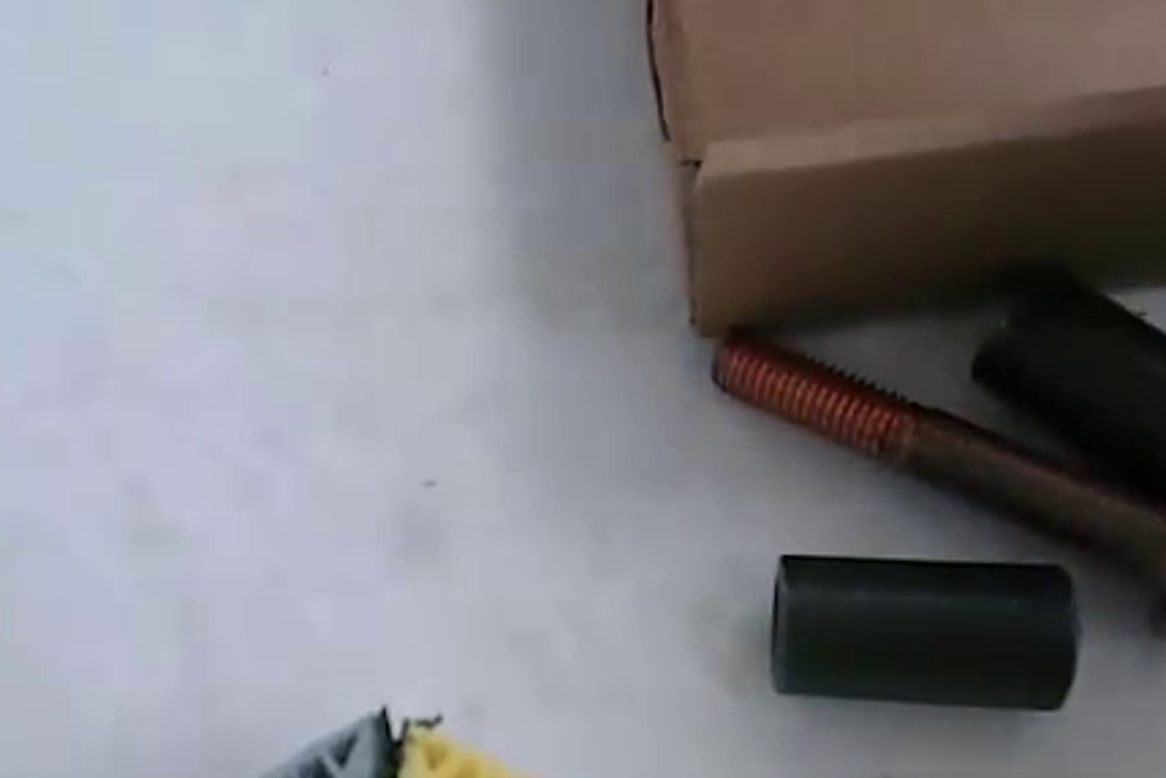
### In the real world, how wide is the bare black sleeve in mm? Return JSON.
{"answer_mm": 18}

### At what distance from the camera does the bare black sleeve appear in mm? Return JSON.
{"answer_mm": 151}

